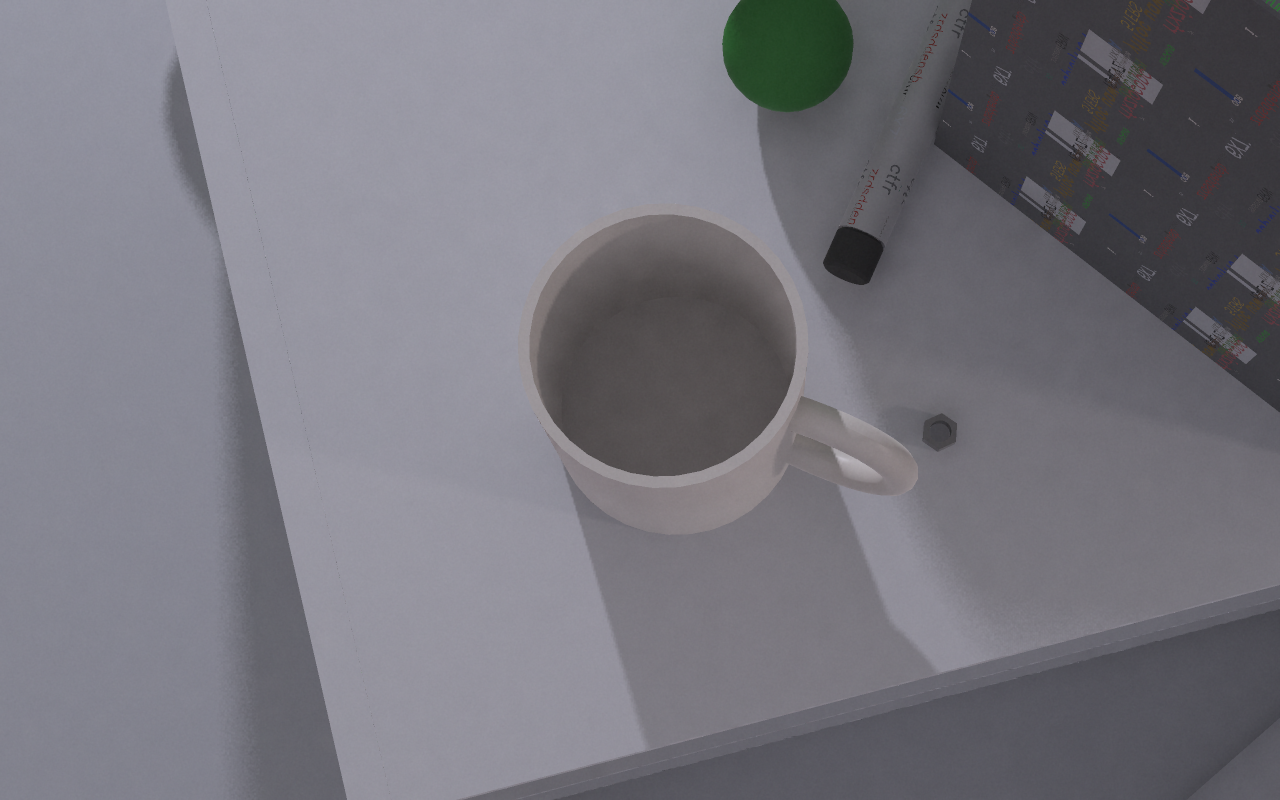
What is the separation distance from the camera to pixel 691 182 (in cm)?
67.9

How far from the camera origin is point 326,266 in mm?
680

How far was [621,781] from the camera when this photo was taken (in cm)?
91.8

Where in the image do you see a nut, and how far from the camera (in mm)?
(947, 423), 656 mm

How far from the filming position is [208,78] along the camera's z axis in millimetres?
693

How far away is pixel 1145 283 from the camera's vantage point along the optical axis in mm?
643

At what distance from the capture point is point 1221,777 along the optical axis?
893 mm

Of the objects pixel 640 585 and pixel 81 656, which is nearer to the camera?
pixel 640 585

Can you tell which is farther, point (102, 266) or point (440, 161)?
point (102, 266)

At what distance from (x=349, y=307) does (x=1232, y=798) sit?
0.390 metres

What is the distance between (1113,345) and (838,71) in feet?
0.386

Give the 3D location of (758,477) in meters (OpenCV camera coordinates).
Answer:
(0.033, 0.021, 0.606)

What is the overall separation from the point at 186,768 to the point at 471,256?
1.183 feet

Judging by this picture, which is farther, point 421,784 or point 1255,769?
point 1255,769

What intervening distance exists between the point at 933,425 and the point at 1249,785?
254 millimetres

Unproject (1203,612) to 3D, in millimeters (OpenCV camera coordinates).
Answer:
(201, 76, 781)

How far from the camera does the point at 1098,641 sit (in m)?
0.781

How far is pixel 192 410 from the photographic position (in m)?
0.968
